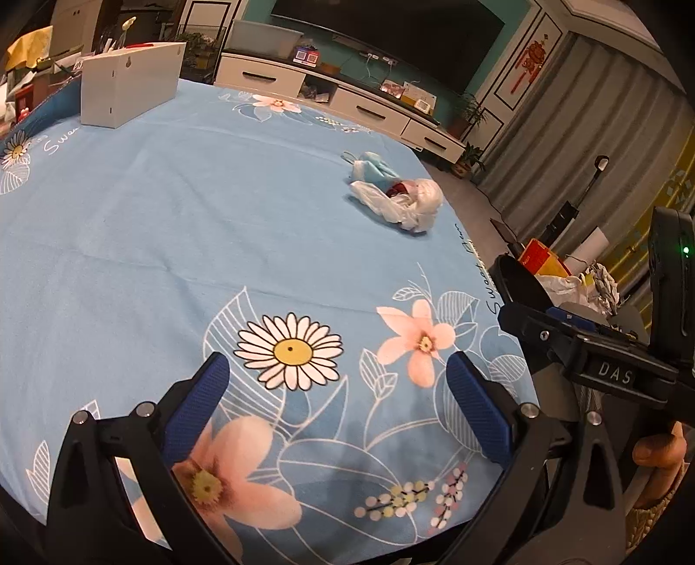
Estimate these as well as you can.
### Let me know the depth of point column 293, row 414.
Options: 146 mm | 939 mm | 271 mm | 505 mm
146 mm

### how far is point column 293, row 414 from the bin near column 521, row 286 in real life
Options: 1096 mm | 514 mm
514 mm

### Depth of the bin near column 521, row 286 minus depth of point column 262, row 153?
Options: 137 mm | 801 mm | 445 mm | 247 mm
137 mm

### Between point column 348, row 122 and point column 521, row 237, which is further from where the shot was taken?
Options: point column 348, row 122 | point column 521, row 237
point column 521, row 237

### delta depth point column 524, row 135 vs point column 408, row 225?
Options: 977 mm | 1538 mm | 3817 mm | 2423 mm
1538 mm

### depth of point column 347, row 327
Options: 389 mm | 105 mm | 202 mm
202 mm

